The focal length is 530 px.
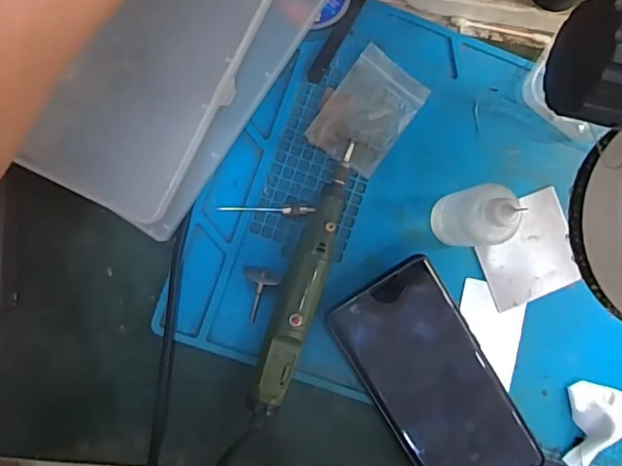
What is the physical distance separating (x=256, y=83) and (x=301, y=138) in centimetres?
4.7

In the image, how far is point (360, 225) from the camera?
0.346 metres

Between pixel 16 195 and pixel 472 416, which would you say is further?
pixel 472 416

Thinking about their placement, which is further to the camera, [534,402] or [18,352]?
[534,402]

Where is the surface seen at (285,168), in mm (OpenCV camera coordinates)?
(-16, -42, 340)

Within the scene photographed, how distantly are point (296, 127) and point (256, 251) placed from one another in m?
0.084

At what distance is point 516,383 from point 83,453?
28.4 centimetres

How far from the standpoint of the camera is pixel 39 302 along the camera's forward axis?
324 millimetres

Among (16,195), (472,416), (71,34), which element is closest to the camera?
(71,34)

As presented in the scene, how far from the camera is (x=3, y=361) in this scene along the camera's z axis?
32.2cm

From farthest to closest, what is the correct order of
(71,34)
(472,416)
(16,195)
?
(472,416)
(16,195)
(71,34)

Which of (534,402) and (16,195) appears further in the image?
(534,402)

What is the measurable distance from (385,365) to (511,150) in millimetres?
164

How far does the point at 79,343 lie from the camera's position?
1.073 ft

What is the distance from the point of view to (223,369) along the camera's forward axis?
1.126 feet

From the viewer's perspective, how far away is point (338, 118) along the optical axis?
1.125 ft

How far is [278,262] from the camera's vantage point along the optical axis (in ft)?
1.114

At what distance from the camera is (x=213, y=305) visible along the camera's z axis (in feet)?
1.098

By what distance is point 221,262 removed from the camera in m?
0.335

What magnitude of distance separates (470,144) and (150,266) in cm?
22.4

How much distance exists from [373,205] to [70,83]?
199 millimetres

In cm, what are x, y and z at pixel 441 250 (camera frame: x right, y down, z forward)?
(8.7, 1.2, 35.0)

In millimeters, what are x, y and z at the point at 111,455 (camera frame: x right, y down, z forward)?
(-125, 139, 330)
